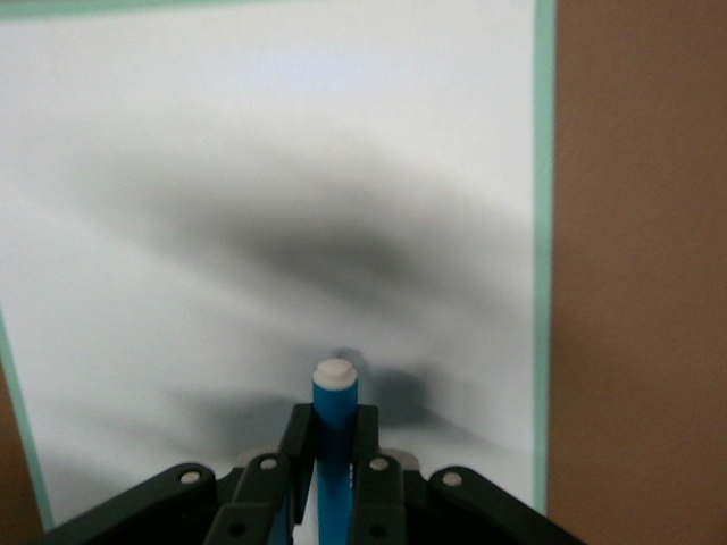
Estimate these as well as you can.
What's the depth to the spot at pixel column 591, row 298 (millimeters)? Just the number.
176
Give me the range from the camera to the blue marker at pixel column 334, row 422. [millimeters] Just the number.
156
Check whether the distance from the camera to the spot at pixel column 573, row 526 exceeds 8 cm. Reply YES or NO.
YES
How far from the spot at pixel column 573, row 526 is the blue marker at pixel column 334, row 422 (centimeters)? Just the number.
12.9
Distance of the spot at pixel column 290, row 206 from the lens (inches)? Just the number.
6.5
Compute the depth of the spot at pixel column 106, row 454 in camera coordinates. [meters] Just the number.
0.186
